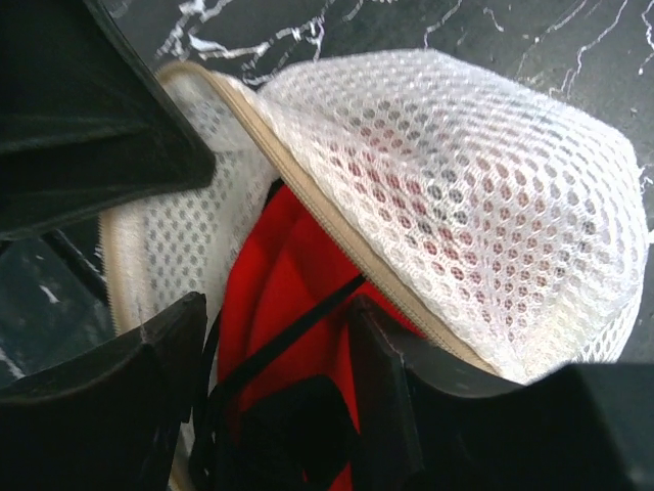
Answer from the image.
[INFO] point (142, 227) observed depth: 144 mm
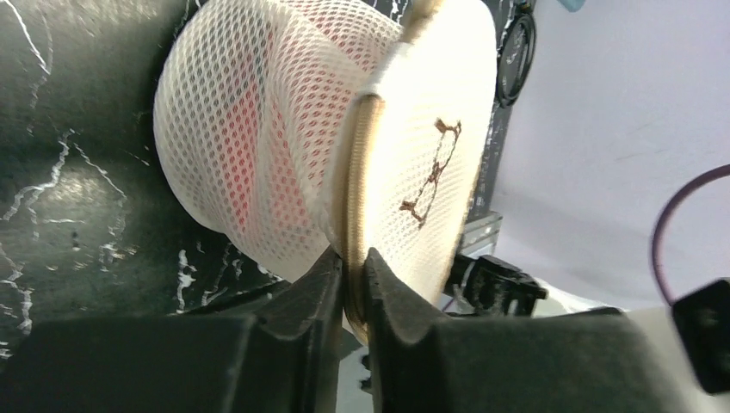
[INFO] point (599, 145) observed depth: 627 mm
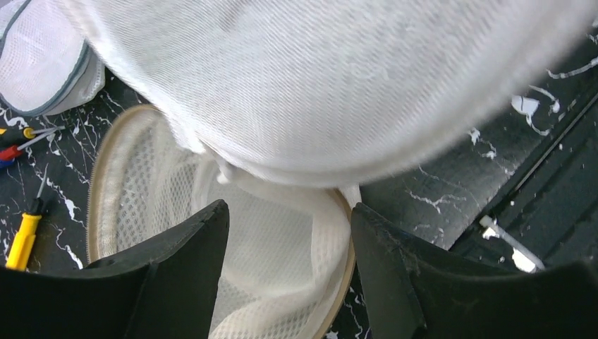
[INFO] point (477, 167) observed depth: 240 mm
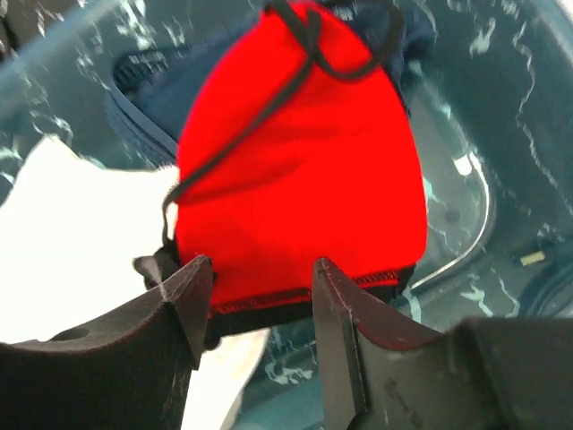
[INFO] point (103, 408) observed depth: 58 mm
